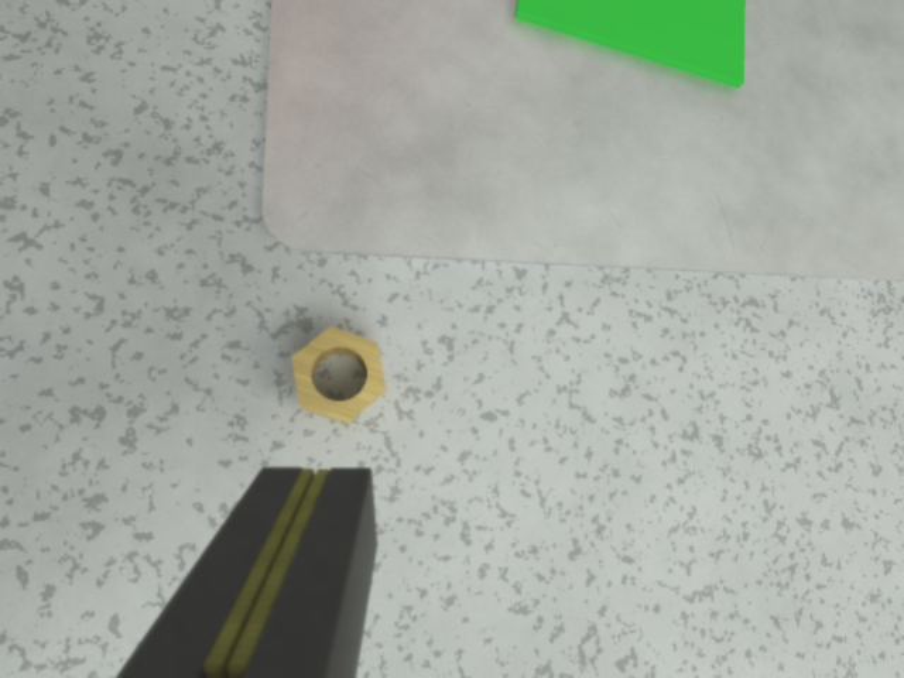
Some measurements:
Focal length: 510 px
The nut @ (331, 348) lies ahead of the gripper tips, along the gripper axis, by 62 millimetres.
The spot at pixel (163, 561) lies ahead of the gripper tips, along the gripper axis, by 31 millimetres.
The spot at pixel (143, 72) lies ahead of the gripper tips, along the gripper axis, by 109 millimetres.
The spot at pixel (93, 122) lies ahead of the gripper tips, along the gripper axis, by 96 millimetres.
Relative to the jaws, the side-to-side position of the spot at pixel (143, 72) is 81 millimetres left.
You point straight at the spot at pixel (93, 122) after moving 93 millimetres left and 72 millimetres up.
